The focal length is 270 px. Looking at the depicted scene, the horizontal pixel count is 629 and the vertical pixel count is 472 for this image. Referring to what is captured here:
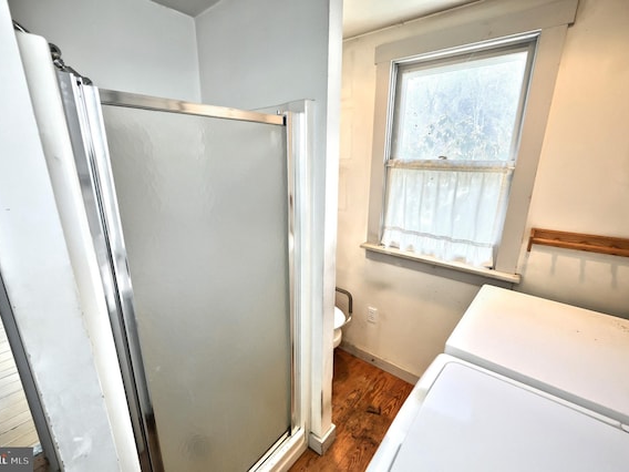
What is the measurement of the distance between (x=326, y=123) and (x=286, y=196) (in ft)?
1.06

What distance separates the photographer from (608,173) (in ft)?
3.79

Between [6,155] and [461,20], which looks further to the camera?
[461,20]

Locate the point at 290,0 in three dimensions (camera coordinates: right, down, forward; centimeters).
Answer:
(-9, -89, 102)

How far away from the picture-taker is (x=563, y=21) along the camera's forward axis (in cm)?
114

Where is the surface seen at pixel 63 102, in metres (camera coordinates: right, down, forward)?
(-0.52, -0.27, 0.55)

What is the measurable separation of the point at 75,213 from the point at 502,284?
1.79 metres

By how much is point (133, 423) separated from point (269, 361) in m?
0.54

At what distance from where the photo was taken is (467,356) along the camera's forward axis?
942 mm

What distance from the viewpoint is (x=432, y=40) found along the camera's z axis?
1432mm

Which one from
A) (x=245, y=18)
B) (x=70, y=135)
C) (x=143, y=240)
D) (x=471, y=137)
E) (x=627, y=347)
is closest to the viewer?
(x=70, y=135)

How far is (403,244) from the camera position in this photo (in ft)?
5.84

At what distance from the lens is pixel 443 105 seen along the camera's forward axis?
60.1 inches

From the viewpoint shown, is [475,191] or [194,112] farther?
[475,191]

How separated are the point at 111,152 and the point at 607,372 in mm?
1550

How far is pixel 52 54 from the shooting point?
540 mm

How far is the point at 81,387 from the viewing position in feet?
1.96

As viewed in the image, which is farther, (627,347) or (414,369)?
(414,369)

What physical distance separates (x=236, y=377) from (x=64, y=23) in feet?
5.08

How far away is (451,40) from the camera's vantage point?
138 centimetres

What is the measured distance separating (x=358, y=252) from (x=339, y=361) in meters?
0.88

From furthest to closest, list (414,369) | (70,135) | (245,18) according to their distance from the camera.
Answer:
(414,369) > (245,18) > (70,135)

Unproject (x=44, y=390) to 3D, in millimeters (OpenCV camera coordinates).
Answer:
(-573, 328, 562)
